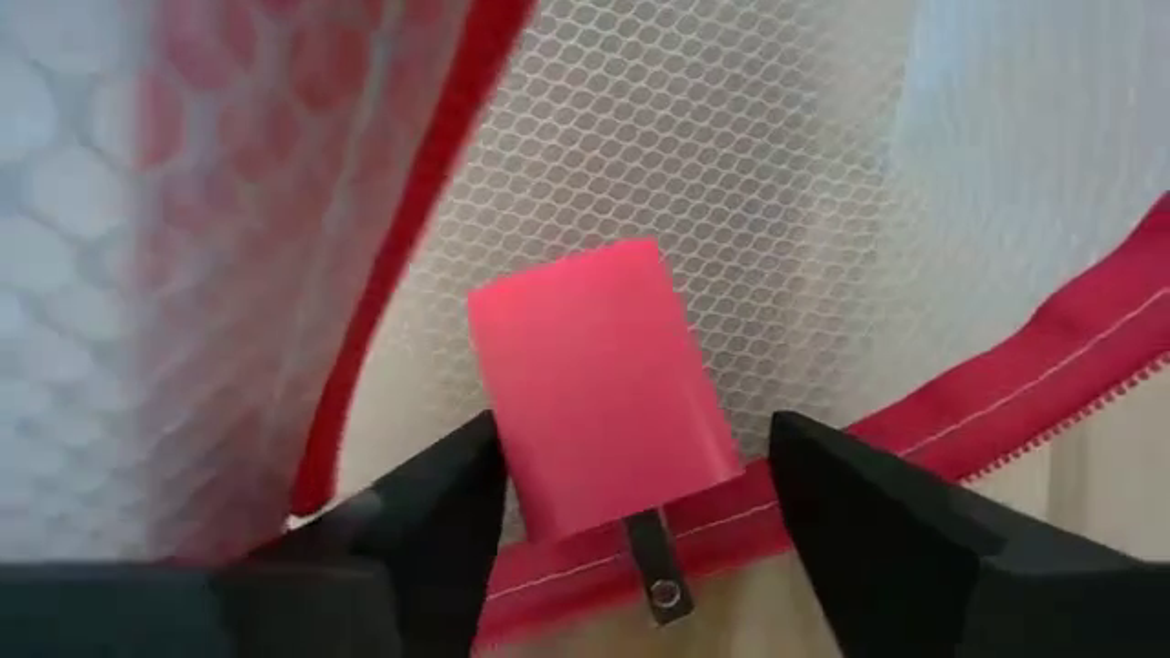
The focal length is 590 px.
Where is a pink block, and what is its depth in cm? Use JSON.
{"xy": [615, 435], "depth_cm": 8.7}
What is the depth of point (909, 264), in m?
0.120
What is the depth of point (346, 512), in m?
0.067
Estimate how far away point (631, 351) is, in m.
0.089
